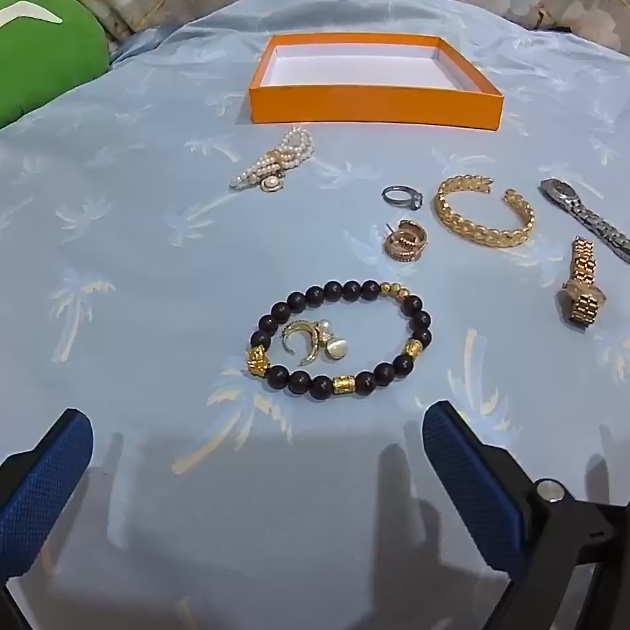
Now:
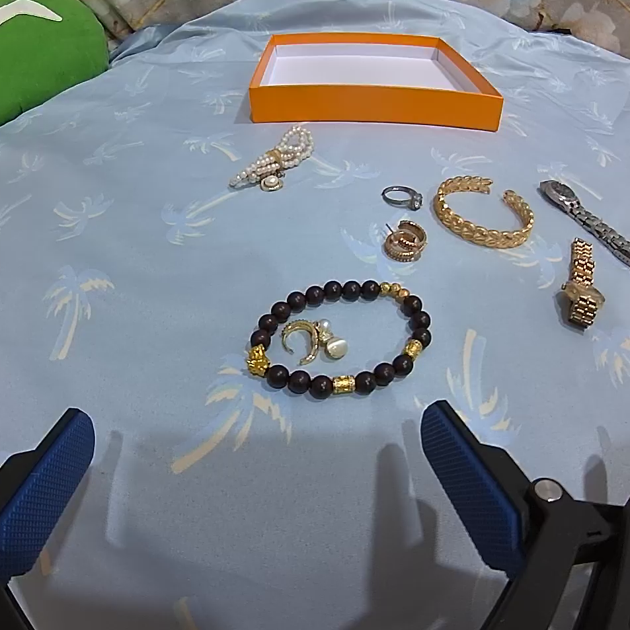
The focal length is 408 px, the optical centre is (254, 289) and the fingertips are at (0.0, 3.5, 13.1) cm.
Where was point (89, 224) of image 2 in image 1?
[91, 226]
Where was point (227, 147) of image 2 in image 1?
[227, 149]
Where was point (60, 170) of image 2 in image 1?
[62, 173]
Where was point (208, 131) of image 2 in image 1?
[209, 132]
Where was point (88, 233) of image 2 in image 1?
[90, 235]
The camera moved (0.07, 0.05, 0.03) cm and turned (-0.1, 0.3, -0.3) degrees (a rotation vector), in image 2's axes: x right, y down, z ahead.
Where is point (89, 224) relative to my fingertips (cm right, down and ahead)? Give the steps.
In image 1: (91, 226)
Lens distortion: small
Without the rotation = (91, 226) rotated by (0.1, -0.3, 0.3) degrees = (89, 224)
Disparity in x = 89 - 89 = 0 px, too small to triangulate
Estimated depth ≈ 23.2 cm
Right of the camera ≈ -10.1 cm
Down from the camera ≈ -3.9 cm
From the fingertips = (right, down, depth) - fingertips = (-10.1, -3.9, 23.2) - (0.0, 3.5, 13.1) = (-10.1, -7.4, 10.1) cm
Between the fingers? no
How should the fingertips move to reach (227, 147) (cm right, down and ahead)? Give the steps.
In image 1: (227, 149)
Lens distortion: small
Without the rotation = (227, 149) rotated by (0.1, -0.3, 0.3) degrees = (226, 148)
Disparity in x = 226 - 227 = -1 px, too small to triangulate
Estimated depth ≈ 28.1 cm
Right of the camera ≈ -2.0 cm
Down from the camera ≈ -10.2 cm
From the fingertips = (right, down, depth) - fingertips = (-2.0, -10.2, 28.1) - (0.0, 3.5, 13.1) = (-2.0, -13.7, 15.0) cm
Between the fingers? no
